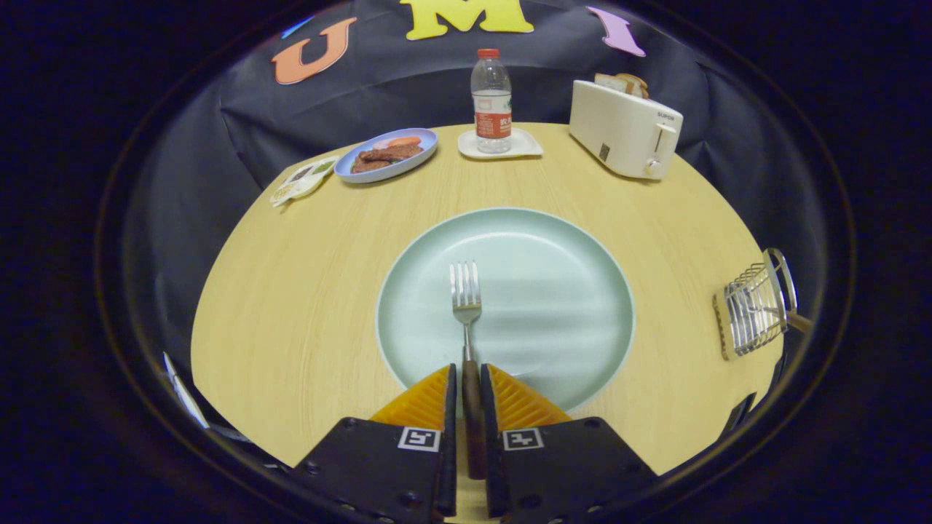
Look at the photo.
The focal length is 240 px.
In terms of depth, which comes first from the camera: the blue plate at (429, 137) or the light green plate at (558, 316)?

The light green plate.

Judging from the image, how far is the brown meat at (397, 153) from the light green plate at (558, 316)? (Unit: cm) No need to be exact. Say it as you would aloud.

Thirty-eight centimetres.

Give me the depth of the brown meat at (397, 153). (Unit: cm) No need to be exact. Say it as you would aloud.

Thirty-five centimetres.

